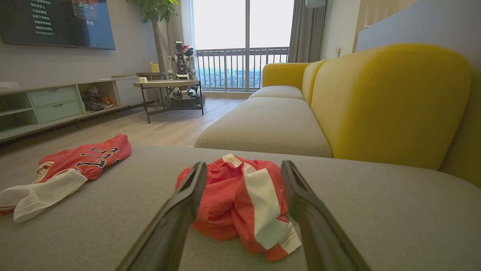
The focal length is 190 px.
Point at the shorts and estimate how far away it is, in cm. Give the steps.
Position in the image: (225, 203)
Edge pixels: (243, 245), (264, 160)
Size in pixels = √((264 - 243)² + (245 - 160)²) = 88 px
Physical size ≈ 12.0 cm
Depth = focal length · physical size / size in pixels = 190 · 12.0 / 88 = 25.9 cm
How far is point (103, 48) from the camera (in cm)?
243.7
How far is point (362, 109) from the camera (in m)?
0.573
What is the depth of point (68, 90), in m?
1.857
